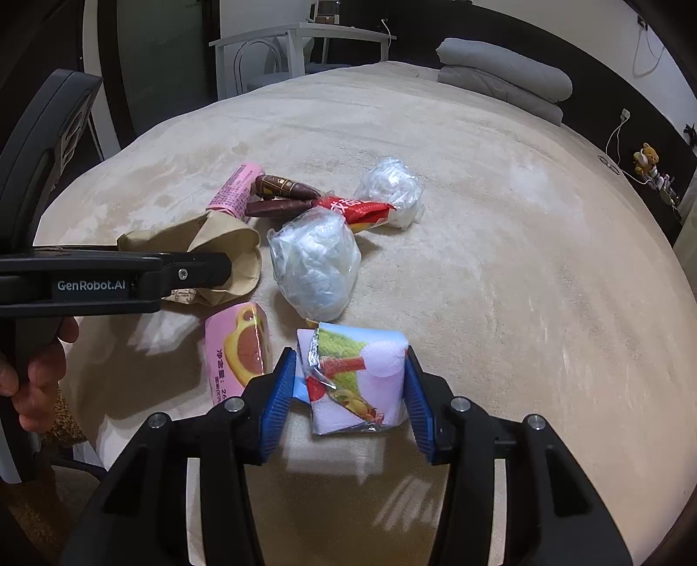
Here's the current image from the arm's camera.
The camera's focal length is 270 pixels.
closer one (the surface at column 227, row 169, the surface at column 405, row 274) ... The surface at column 405, row 274.
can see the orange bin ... No.
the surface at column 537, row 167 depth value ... 300 mm.
